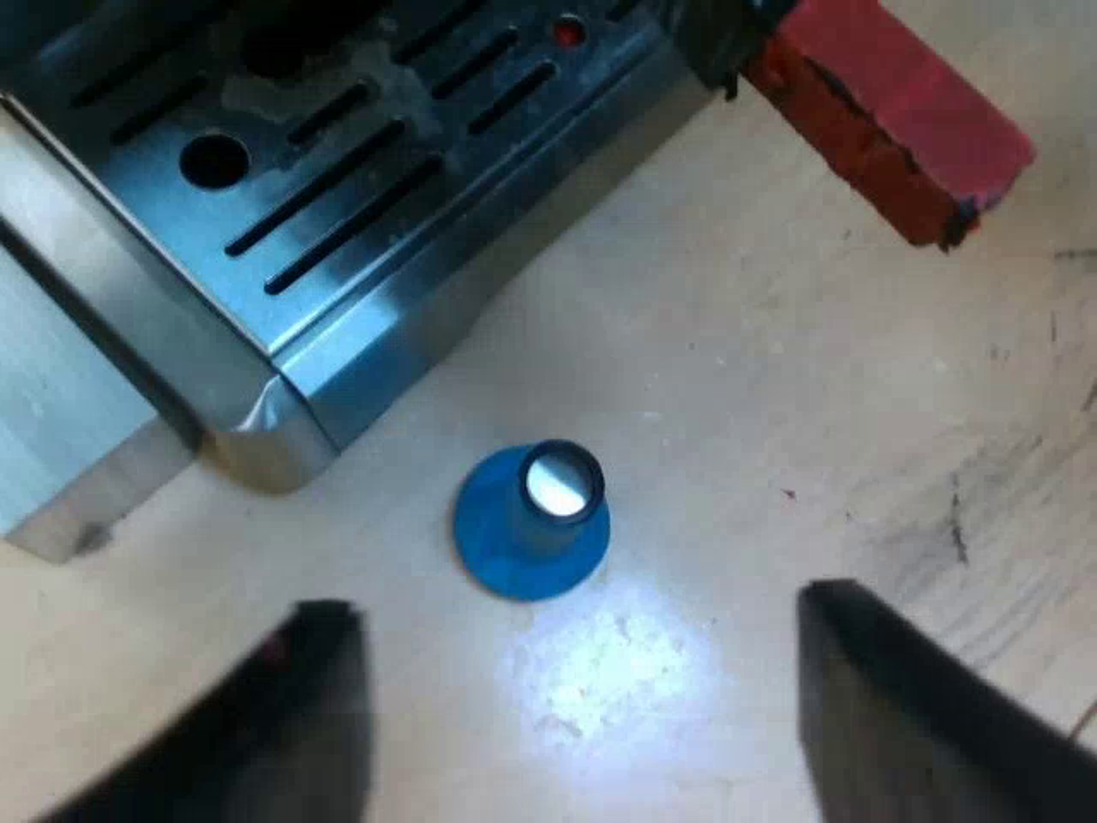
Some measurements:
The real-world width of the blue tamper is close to 5.0 centimetres.
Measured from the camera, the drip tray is 30.3 centimetres away.
